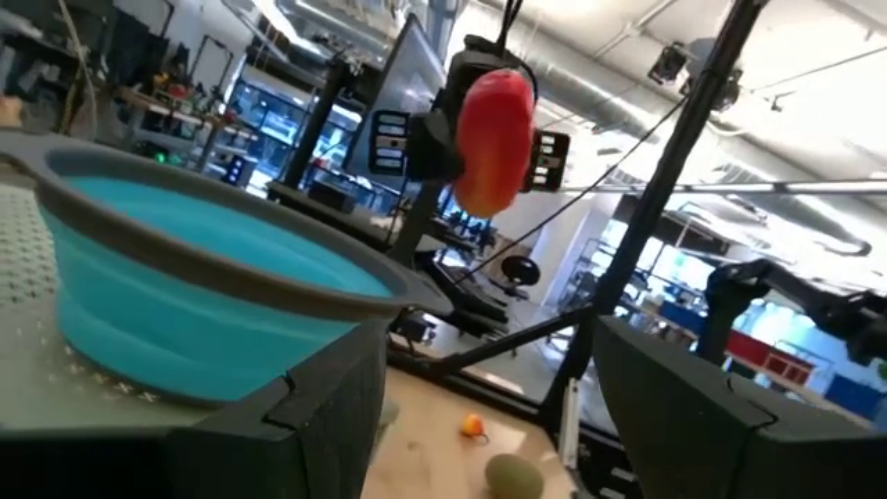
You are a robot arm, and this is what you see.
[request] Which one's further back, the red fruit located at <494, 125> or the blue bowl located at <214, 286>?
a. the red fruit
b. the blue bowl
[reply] a
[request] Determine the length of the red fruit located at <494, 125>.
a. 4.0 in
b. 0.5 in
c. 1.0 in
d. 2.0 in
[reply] a
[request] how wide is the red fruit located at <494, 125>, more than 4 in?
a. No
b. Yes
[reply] a
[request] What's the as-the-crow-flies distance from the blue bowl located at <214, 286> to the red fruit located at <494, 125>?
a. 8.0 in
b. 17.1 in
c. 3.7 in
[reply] a
